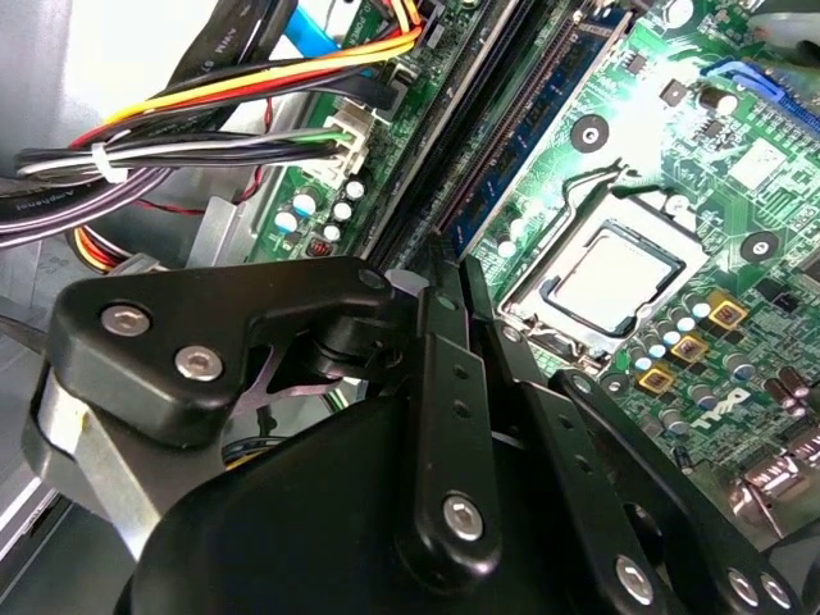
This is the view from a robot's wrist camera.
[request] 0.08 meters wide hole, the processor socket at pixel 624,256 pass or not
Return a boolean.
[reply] true
